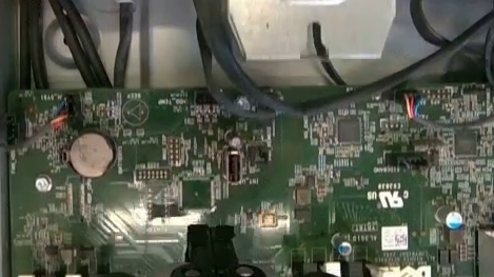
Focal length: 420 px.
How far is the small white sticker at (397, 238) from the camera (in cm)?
20.2
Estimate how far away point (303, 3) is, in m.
0.118
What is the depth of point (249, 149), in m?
0.200
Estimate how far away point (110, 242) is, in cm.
20.0
